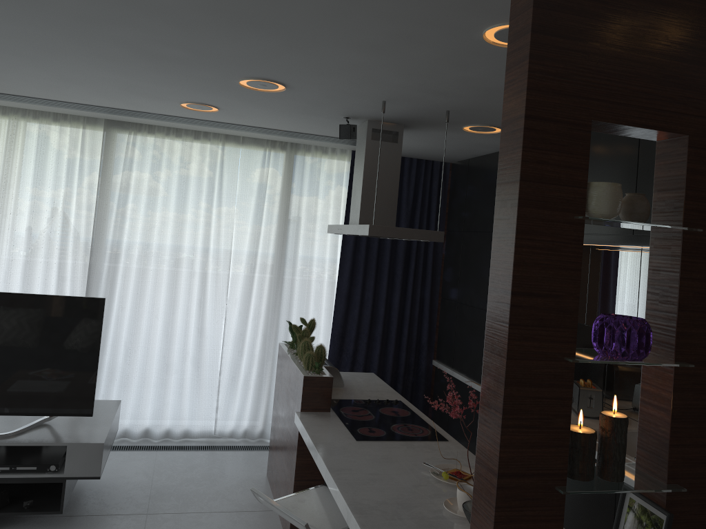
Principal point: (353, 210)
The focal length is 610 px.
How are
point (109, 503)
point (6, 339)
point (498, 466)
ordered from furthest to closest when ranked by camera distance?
point (109, 503)
point (6, 339)
point (498, 466)

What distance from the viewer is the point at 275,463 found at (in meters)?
4.14

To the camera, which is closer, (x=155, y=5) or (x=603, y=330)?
(x=603, y=330)

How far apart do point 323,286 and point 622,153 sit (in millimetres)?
2835

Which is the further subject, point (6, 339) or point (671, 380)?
point (6, 339)

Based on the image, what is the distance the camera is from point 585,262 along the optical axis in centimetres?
430

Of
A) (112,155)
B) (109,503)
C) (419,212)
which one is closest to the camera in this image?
(109,503)

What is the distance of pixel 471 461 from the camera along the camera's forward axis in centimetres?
293

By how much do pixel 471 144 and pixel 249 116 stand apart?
5.37 feet

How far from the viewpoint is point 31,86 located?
3834 mm

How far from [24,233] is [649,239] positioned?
4.44 m

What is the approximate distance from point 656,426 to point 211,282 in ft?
13.5

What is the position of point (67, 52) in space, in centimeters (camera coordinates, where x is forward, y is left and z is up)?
(295, 138, 77)

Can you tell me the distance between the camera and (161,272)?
5.01 m

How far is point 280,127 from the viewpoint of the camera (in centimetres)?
453

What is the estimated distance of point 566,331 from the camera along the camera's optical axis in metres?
1.40

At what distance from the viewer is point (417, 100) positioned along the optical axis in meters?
3.31

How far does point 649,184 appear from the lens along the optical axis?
310 cm

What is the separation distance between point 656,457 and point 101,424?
328cm

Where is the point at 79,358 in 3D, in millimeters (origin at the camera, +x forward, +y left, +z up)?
(3600, 1616, -878)

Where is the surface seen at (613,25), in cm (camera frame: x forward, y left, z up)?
(145, -62, 44)

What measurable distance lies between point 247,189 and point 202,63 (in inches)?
91.5

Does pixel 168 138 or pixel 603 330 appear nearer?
pixel 603 330
